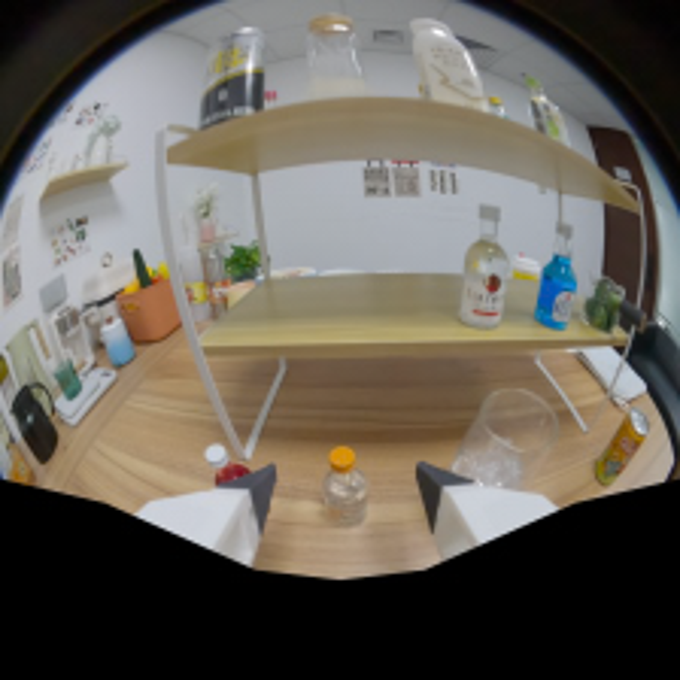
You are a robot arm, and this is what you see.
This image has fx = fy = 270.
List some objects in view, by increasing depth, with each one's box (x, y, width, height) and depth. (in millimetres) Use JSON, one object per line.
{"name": "red bottle with white cap", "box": [203, 443, 46, 43], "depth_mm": 169}
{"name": "clear liquor bottle", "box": [458, 206, 52, 122], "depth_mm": 169}
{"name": "blue liquid bottle", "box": [534, 225, 43, 106], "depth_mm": 171}
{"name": "clear bottle with orange cap", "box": [322, 446, 45, 79], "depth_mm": 174}
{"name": "clear glass pitcher", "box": [452, 389, 107, 103], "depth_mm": 176}
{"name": "wooden two-tier shelf", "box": [158, 97, 483, 352], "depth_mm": 234}
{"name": "orange basket", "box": [115, 279, 67, 64], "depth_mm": 542}

